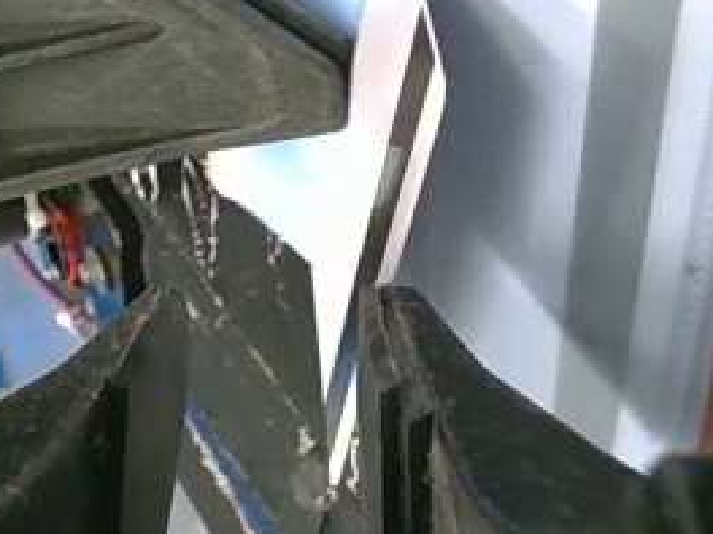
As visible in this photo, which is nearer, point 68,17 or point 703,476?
point 703,476

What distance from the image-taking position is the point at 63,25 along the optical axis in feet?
0.59

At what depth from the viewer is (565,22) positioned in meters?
0.14

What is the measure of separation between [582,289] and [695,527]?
11.7 centimetres

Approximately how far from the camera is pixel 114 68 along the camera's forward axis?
7.24 inches

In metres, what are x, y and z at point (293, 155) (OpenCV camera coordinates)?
(-0.013, -0.023, 0.211)

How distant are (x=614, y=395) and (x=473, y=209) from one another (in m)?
0.04

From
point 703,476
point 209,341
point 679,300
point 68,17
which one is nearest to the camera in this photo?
point 703,476

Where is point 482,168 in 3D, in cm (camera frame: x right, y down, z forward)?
(1.9, -1.5, 16.3)

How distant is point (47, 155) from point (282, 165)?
48 millimetres

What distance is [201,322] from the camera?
0.34m

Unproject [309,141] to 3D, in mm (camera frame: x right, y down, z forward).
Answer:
(-9, -24, 203)

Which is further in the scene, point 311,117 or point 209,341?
point 209,341

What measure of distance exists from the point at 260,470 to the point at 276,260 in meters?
0.09

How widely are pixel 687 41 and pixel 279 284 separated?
0.16 m

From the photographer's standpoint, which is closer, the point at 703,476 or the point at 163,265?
the point at 703,476

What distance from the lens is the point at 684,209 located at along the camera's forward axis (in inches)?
5.11

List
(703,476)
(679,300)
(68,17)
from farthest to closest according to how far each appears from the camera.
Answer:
(68,17), (679,300), (703,476)

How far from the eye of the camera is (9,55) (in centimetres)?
17.7

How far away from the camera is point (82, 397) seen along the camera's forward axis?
10.1 cm

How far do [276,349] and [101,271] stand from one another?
0.455ft

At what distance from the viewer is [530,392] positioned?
6.65 inches

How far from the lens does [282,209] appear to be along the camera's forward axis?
222 millimetres
